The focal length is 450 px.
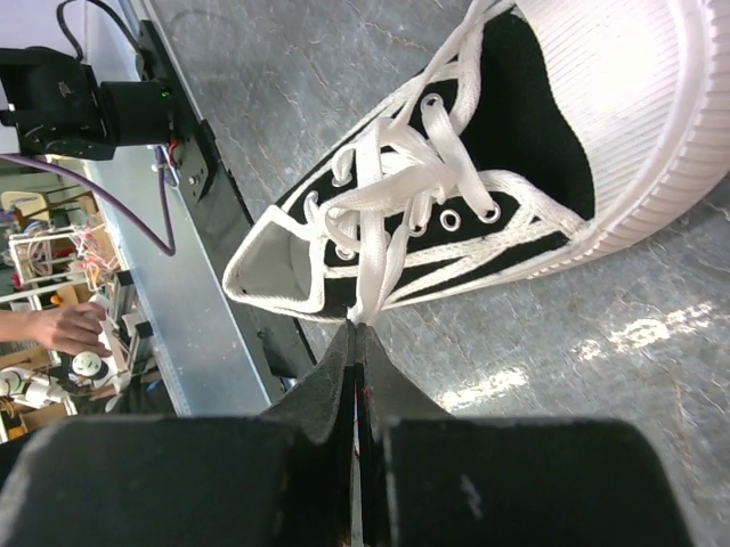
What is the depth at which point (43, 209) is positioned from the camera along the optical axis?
13.443 feet

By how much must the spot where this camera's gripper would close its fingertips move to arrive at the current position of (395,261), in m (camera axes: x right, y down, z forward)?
(0.013, -0.025, 0.009)

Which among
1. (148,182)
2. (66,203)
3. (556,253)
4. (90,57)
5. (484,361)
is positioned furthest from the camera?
(66,203)

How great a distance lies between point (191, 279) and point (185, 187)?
0.440 feet

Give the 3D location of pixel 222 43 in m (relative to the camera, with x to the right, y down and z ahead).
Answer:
(-0.117, -0.193, 0.369)

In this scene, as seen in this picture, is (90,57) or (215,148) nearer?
(215,148)

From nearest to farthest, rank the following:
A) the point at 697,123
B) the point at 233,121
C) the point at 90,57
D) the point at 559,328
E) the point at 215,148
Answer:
the point at 697,123, the point at 559,328, the point at 233,121, the point at 215,148, the point at 90,57

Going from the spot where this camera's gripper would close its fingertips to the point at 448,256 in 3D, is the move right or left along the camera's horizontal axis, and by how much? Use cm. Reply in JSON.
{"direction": "right", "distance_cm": 3.6}

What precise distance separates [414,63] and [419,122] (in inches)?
3.07

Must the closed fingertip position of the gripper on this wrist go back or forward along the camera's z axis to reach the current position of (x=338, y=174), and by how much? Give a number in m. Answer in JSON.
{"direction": "forward", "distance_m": 0.028}

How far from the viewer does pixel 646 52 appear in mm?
118

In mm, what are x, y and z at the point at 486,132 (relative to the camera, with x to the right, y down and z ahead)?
(43, -49, 154)

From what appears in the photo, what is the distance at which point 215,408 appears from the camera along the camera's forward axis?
0.636 metres

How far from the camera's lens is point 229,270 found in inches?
9.72

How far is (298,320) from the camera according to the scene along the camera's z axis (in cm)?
38.6

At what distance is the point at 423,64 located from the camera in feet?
0.724

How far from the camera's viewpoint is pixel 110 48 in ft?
1.968

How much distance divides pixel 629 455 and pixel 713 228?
0.154 meters

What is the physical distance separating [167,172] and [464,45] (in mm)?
480

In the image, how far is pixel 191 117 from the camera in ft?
1.456

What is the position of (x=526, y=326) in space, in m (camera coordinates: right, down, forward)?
(0.078, 0.025, 0.213)

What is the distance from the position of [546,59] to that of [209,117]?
36.0 centimetres

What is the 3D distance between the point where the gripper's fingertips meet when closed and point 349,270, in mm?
47

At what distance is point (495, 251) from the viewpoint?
165 mm

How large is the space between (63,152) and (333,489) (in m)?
0.462

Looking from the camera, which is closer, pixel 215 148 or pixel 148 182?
pixel 215 148

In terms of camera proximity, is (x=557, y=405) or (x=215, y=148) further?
(x=215, y=148)
